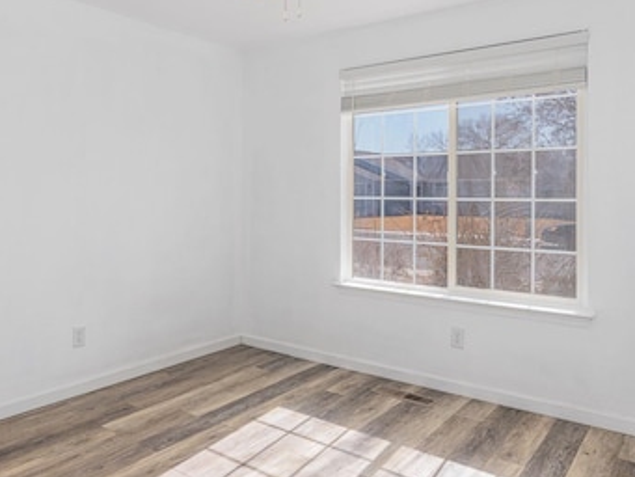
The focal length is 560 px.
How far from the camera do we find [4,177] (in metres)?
3.03

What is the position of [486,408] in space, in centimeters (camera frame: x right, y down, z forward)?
(99, 101, 355)

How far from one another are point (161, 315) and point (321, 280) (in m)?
1.23

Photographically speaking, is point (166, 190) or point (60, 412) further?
point (166, 190)

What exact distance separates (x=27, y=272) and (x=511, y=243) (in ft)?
9.70

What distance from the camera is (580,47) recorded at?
3243mm

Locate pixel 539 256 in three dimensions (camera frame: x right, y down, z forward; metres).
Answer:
(1.32, 0.09, 3.55)

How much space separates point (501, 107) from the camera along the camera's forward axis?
11.9ft

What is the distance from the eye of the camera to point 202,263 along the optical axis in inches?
173

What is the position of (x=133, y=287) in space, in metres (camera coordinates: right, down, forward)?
(-1.30, 0.34, 3.83)

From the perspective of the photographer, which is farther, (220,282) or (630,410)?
(220,282)

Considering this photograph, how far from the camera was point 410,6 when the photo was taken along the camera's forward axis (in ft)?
11.6

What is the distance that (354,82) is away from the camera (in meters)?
4.07

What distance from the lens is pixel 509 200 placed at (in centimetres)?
361

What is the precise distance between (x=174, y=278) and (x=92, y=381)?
93cm

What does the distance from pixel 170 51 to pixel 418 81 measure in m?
1.81

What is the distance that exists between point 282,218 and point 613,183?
2305 mm

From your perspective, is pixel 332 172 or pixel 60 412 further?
pixel 332 172

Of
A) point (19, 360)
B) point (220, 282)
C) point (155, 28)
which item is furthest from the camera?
point (220, 282)

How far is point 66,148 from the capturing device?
334 centimetres

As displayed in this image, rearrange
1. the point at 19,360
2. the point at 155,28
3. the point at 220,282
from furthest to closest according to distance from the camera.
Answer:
the point at 220,282 > the point at 155,28 > the point at 19,360

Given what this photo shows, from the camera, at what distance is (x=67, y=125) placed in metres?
3.33

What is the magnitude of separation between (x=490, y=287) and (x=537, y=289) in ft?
0.90
